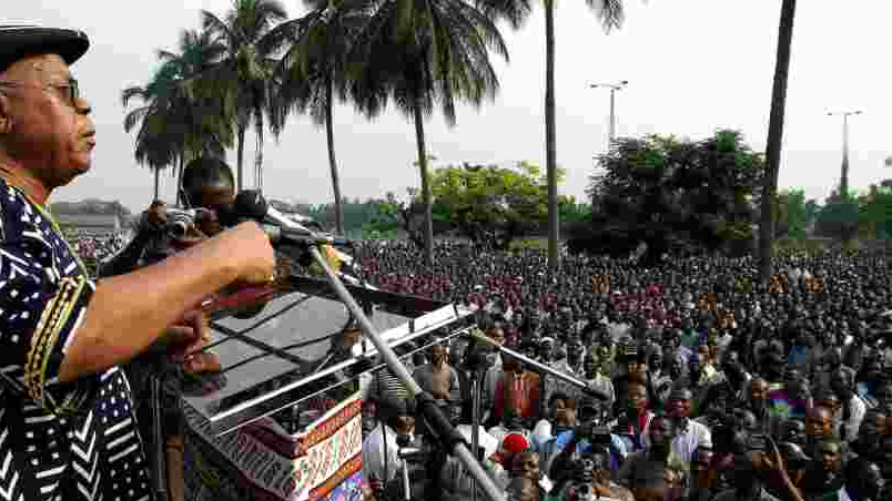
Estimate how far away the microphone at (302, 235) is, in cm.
138.1
